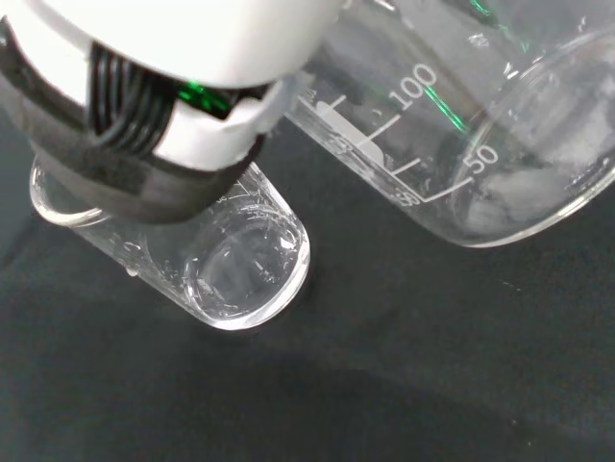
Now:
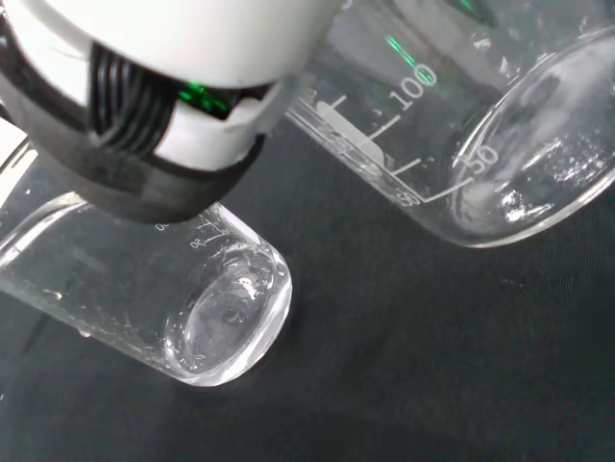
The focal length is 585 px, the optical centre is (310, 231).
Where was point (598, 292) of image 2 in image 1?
[581, 305]
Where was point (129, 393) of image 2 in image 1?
[138, 323]
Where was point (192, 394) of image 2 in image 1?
[209, 334]
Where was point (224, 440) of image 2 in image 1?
[244, 378]
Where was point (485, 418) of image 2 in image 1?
[483, 390]
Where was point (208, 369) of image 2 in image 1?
[233, 317]
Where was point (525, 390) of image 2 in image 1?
[517, 372]
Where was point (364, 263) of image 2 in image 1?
[380, 244]
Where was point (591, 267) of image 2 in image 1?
[577, 284]
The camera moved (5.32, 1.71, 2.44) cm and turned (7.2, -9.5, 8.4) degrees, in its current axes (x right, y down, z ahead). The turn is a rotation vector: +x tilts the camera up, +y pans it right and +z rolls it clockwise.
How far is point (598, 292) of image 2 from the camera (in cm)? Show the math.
In image 1: (581, 305)
Lens distortion: small
Without the rotation = (581, 305) rotated by (-7.2, 9.5, -8.4) degrees = (732, 339)
Parallax in x = 732 - 598 = 134 px
Pixels from centre = 732 - 310 = 422 px
Depth = (focal length * move right - pixels from centre * move ahead) / parallax = (585 * 5.32 - 422 * 2.44) / 134 = (3112.2 - 1029.68) / 134 = 2082.52 / 134 = 15.5 cm
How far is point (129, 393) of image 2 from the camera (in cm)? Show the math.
In image 1: (138, 323)
Lens distortion: small
Without the rotation = (138, 323) rotated by (-7.2, 9.5, -8.4) degrees = (256, 413)
Parallax in x = 256 - 129 = 127 px
Pixels from centre = 256 - 310 = -54 px
Depth = (focal length * move right - pixels from centre * move ahead) / parallax = (585 * 5.32 - (-54) * 2.44) / 127 = (3112.2 - (-131.76)) / 127 = 3243.96 / 127 = 25.5 cm
